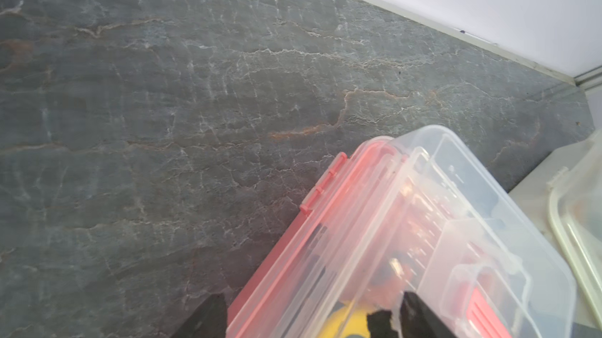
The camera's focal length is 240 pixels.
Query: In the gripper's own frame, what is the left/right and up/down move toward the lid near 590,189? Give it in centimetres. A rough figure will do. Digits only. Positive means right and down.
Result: [29, 4]
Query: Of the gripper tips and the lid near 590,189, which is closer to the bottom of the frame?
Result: the gripper tips
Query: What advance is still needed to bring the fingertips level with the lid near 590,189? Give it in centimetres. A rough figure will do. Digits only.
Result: 15
